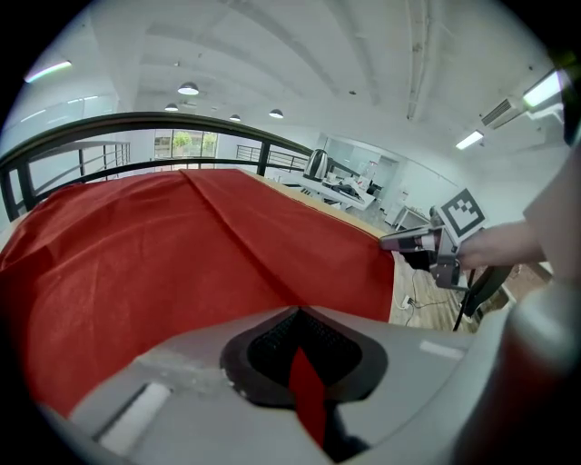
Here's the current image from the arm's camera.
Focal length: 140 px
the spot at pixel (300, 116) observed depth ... 448.5 centimeters
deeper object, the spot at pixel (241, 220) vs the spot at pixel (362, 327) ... the spot at pixel (241, 220)
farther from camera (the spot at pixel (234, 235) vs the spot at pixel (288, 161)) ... the spot at pixel (288, 161)
